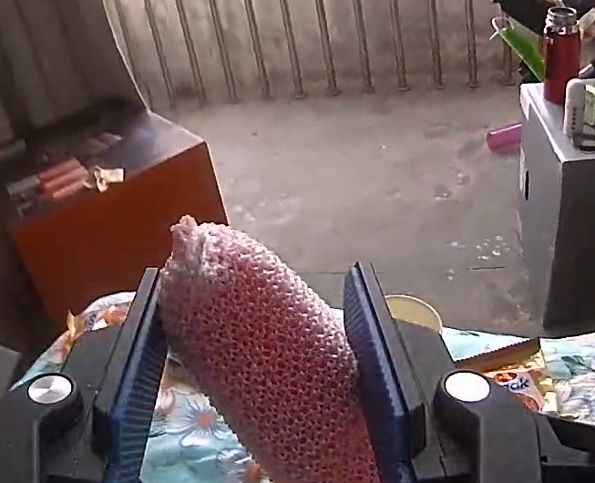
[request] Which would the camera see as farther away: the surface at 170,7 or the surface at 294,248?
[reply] surface at 170,7
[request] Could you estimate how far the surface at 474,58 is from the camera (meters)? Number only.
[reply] 2.15
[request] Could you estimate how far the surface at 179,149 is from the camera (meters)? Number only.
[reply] 1.13
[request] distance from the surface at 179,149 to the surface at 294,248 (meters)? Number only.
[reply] 0.50
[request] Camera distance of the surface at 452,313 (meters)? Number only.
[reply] 1.24
